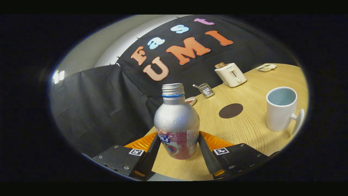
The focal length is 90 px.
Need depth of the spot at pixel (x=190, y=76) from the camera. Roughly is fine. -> About 98 cm
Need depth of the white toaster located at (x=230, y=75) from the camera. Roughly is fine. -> About 47 cm
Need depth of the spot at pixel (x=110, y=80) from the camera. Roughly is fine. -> About 110 cm
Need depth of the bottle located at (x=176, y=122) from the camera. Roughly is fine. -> About 10 cm
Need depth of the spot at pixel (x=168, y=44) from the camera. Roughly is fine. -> About 85 cm
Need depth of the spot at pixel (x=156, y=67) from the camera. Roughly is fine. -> About 111 cm
